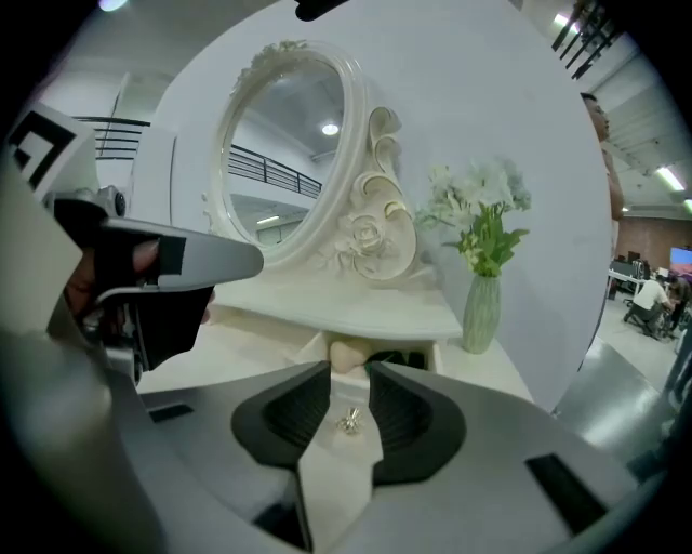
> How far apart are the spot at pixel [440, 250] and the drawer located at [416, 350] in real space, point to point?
20.2 cm
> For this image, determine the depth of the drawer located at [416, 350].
17.9 cm
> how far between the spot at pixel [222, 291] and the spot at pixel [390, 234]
43.9 cm
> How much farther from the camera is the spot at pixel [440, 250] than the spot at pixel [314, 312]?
7.6 cm
